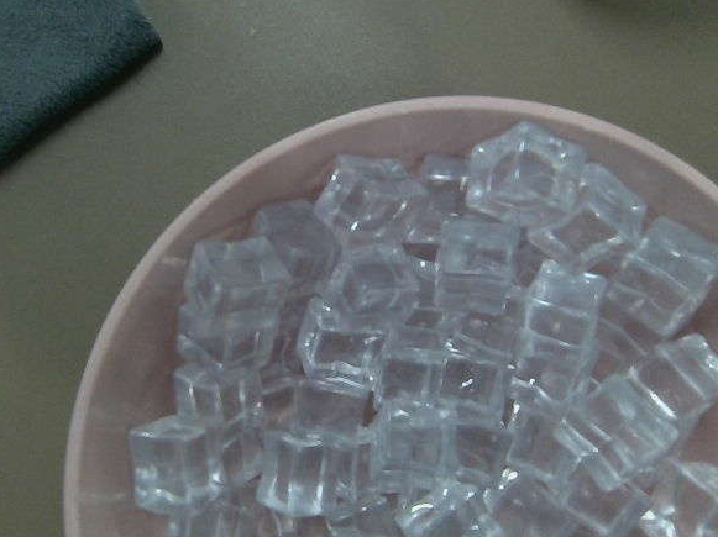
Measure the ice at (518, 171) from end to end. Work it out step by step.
Physical size ~ 2.9 cm
Opposite edges: (471, 160), (577, 186)
Apparent size = sqrt((577 - 471)**2 + (186 - 160)**2) = 109 px
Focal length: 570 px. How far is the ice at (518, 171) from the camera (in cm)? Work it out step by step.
Depth = focal length * physical size / apparent size = 570 * 2.9 / 109 = 15.2 cm
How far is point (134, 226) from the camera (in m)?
0.249
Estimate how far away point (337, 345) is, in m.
0.186
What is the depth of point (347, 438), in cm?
18.9
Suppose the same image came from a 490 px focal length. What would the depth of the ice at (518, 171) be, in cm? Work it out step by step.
Depth = focal length * physical size / apparent size = 490 * 2.9 / 109 = 13.0 cm
